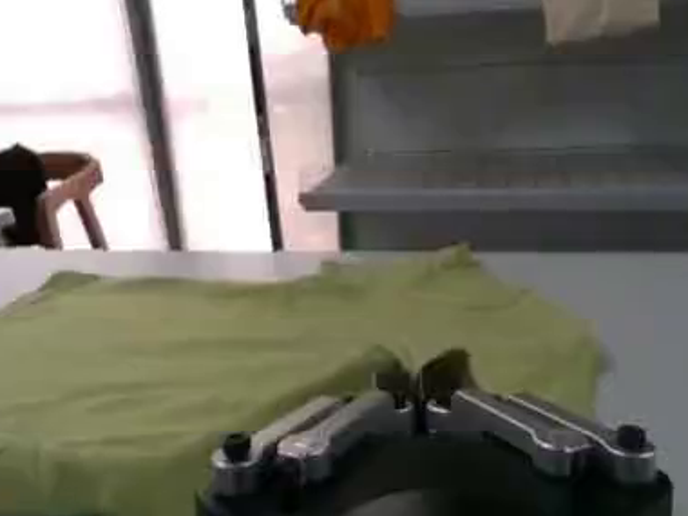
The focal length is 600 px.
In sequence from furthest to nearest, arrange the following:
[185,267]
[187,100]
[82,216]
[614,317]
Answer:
[187,100] → [82,216] → [185,267] → [614,317]

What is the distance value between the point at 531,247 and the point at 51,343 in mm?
1219

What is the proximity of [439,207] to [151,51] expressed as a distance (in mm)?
1208

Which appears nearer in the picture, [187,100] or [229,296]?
[229,296]

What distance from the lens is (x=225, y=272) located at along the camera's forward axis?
643mm

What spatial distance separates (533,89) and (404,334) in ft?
3.665

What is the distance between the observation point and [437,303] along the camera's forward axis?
50.4 cm

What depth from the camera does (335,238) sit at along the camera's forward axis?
1.862m

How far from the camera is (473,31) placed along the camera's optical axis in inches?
54.59

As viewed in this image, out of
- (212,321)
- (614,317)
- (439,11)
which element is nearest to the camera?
(614,317)

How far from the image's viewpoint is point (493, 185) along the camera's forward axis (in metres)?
1.166

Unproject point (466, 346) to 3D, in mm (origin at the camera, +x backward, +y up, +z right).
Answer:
(-429, -64, 89)

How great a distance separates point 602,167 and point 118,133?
156.2cm

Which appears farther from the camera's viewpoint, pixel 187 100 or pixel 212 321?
pixel 187 100

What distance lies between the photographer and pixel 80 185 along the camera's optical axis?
1690 mm

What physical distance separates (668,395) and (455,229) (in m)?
1.197

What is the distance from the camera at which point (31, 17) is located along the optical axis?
2.026 meters

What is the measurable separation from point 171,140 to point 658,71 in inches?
57.20

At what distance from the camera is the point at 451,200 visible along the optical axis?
1150 millimetres

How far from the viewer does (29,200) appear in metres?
1.925

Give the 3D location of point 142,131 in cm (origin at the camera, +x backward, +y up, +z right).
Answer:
(-203.3, 41.7, -65.8)

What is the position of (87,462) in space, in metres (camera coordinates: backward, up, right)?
(-0.338, -0.111, -0.138)

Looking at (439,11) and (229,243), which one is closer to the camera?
(439,11)
